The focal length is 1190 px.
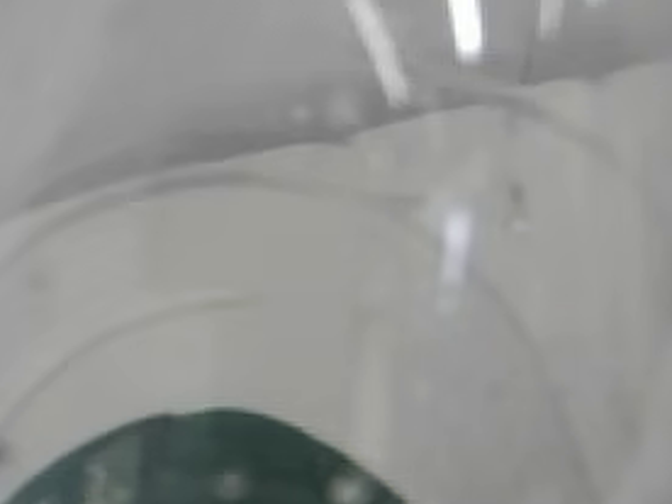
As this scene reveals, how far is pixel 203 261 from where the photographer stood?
309mm

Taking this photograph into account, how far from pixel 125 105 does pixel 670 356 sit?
15.9cm

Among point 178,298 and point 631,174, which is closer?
point 178,298

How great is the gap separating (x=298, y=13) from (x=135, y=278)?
12.6 cm

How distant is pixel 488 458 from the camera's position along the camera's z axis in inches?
10.45

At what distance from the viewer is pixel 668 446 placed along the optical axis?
28.5 cm

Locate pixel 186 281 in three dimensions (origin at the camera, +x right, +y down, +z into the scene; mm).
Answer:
(-38, 7, 299)

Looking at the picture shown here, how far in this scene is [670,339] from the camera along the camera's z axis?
0.33 metres

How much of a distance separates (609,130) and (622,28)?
82 millimetres

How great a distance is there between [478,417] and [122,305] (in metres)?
0.09

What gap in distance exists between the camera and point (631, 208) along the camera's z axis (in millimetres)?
398

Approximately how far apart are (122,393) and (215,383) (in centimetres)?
2.2

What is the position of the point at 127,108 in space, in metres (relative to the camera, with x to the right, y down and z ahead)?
(-0.058, -0.040, 0.331)

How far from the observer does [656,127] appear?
46.2 centimetres

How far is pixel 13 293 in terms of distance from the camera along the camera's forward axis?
276 millimetres

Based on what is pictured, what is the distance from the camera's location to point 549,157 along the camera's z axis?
42.0cm

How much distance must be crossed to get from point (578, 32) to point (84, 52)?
24.4 centimetres

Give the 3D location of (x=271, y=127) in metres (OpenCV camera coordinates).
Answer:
(-0.020, -0.039, 0.375)

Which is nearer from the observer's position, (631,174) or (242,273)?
(242,273)

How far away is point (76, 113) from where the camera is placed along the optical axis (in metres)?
0.32
